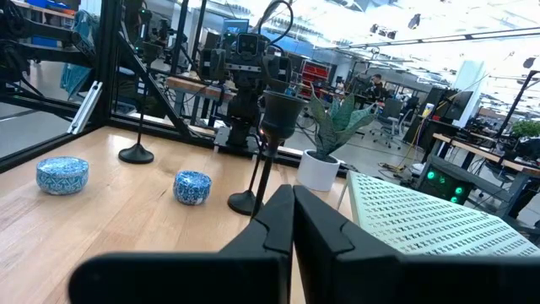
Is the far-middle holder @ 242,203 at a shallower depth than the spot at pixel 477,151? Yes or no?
yes
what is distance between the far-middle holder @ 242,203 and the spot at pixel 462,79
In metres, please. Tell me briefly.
About 5.32 metres.
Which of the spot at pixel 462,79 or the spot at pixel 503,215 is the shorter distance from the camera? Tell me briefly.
The spot at pixel 503,215.
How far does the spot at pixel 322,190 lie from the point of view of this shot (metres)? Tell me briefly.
The depth is 0.67 metres.
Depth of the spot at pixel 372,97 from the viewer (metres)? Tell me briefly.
Around 5.34 metres.
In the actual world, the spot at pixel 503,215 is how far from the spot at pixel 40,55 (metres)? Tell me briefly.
It's about 3.72 metres.
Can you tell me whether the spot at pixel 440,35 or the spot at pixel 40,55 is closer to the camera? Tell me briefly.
That would be the spot at pixel 40,55.
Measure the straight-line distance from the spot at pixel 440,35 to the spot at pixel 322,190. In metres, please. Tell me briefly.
approx 5.48 metres
